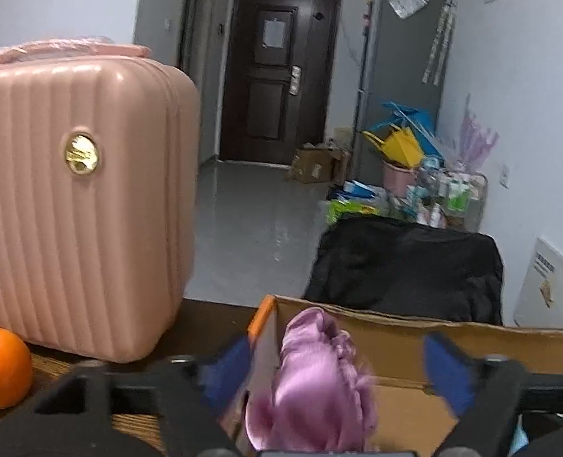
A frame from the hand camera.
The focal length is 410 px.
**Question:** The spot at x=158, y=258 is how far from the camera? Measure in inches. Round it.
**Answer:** about 12in

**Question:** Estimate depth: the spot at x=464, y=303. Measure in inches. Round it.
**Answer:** about 38in

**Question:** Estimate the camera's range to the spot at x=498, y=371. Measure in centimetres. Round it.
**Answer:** about 9cm

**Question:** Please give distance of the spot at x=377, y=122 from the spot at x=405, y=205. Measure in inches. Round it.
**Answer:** about 27in

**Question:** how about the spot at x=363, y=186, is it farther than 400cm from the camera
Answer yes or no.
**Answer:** no

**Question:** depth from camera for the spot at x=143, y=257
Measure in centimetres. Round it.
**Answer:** about 28cm

